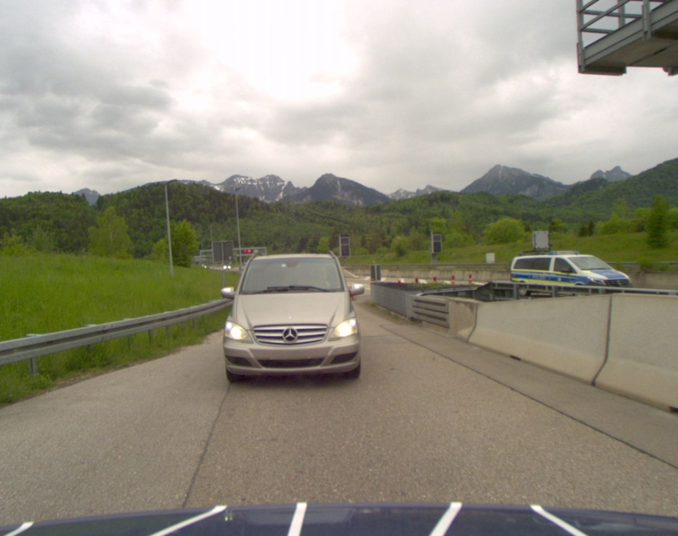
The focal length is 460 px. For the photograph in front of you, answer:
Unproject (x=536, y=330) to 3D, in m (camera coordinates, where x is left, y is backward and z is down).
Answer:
(-3.01, -7.34, 0.97)

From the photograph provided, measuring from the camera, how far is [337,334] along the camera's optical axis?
587cm

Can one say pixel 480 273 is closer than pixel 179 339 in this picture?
No

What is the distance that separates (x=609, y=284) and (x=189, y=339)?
50.1 feet

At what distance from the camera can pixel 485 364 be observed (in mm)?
7912

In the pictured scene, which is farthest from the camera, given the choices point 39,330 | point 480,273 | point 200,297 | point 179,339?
point 480,273

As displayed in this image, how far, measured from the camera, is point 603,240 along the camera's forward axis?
198 feet

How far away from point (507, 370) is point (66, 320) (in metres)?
9.66

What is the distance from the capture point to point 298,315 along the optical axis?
6060 mm

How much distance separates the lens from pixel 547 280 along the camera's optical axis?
1982 centimetres

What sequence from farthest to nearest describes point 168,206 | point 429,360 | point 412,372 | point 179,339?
1. point 168,206
2. point 179,339
3. point 429,360
4. point 412,372

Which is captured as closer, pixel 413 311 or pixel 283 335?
pixel 283 335

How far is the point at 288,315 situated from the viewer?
19.9 feet

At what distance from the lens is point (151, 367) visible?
8.20 meters

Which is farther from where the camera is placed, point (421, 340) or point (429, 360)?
point (421, 340)

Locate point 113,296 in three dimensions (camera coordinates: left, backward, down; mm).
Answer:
(7418, -14383, 935)

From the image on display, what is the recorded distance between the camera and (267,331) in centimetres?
576

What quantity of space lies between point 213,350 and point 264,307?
13.9 ft

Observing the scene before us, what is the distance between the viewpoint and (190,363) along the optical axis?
27.6ft

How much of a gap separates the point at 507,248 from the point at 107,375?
233 feet

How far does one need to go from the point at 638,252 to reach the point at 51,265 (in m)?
52.4

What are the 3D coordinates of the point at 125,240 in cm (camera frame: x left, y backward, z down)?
(2831, -5799, -360)

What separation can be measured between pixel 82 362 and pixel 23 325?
3.13 metres
